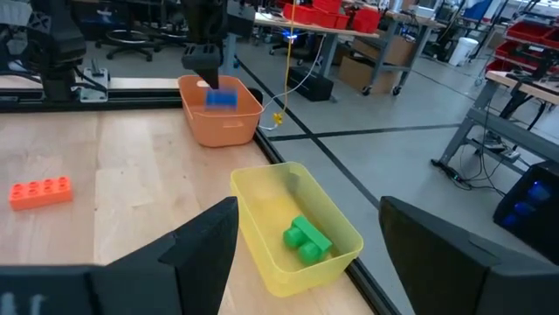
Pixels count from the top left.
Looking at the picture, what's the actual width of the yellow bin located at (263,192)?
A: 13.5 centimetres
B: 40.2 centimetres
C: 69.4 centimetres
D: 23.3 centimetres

A: 13.5 centimetres

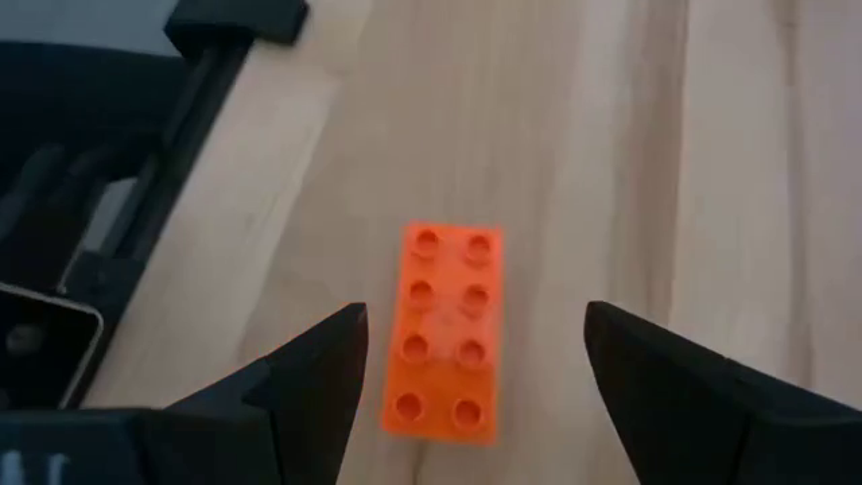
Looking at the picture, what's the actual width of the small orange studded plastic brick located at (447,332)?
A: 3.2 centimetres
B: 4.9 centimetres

A: 3.2 centimetres

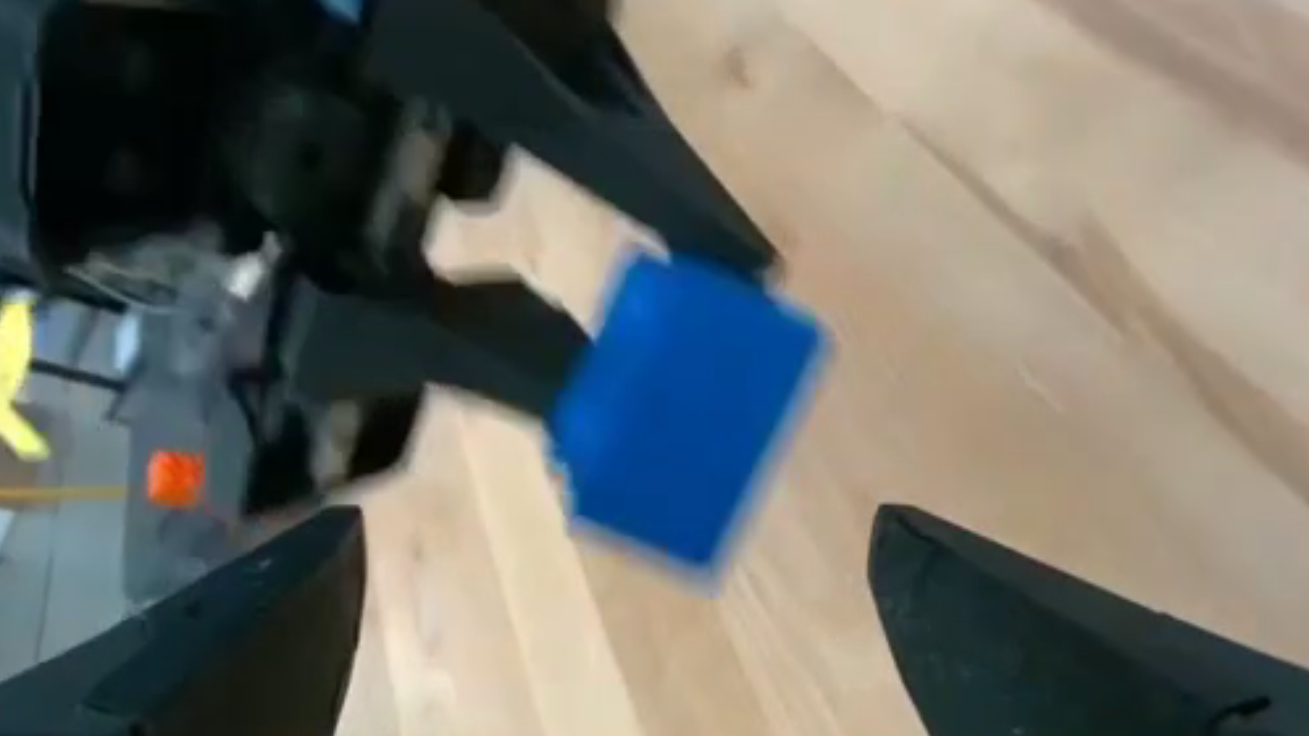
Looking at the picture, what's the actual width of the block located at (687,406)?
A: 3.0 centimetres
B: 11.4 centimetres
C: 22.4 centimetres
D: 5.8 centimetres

A: 3.0 centimetres

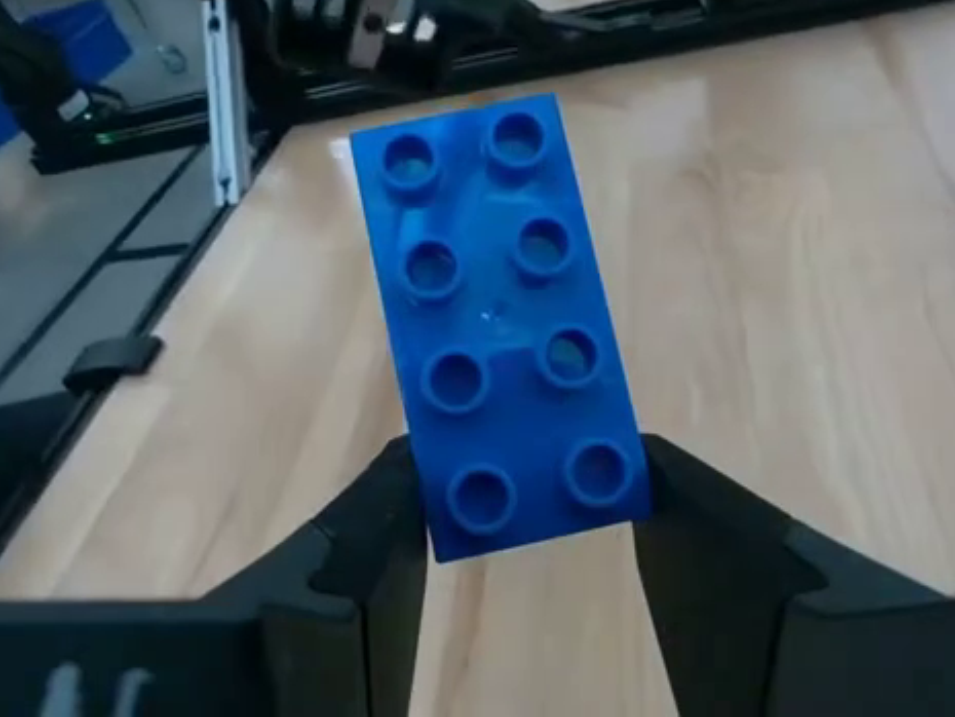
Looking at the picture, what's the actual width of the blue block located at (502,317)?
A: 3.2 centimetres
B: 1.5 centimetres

A: 3.2 centimetres

